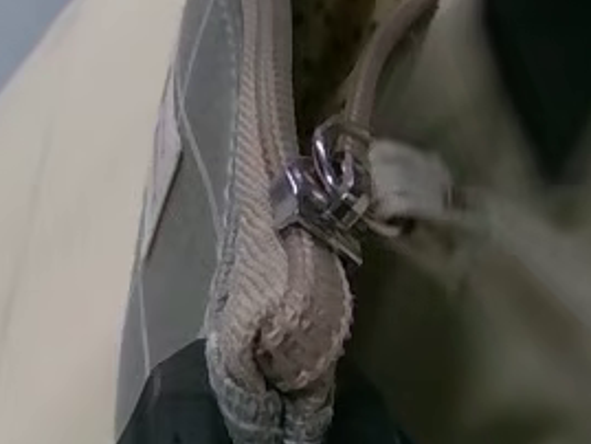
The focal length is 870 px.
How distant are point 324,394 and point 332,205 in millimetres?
16

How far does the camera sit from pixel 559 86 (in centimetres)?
14.3

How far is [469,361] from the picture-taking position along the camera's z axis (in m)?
0.150

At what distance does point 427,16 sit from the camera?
0.128 m

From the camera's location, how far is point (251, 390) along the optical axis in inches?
2.75

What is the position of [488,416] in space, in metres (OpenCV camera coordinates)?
(0.030, 0.031, 0.141)

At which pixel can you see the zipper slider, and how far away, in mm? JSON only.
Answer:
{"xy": [317, 187], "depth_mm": 77}

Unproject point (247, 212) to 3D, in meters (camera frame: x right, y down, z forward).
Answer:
(-0.004, -0.001, 0.078)

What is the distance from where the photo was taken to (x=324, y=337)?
0.071 metres

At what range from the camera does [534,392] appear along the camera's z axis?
0.452 feet

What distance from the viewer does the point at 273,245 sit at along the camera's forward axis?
0.075 m

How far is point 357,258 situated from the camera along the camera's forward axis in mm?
77
